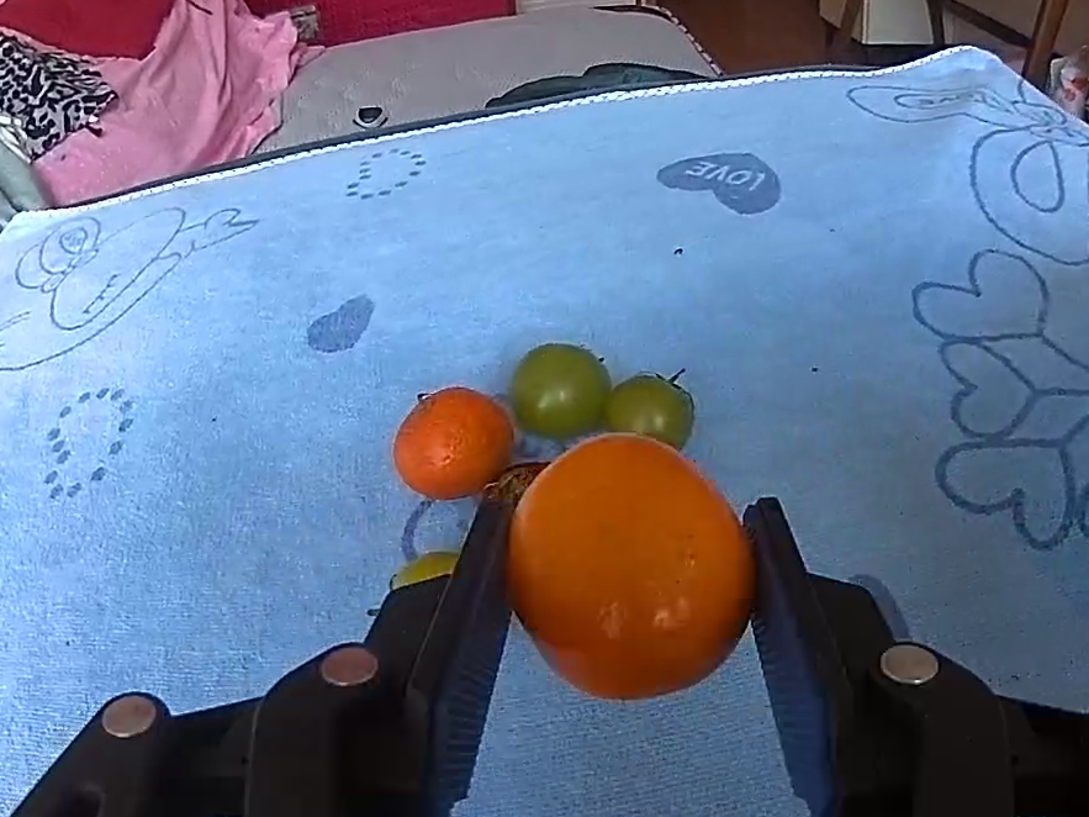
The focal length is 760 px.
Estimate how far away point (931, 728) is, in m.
0.067
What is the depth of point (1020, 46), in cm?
209.3
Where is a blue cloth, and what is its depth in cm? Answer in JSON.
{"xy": [119, 473], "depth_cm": 25.4}
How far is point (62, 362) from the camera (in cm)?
31.0
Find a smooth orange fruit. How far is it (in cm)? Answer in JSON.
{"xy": [625, 551], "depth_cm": 10.0}
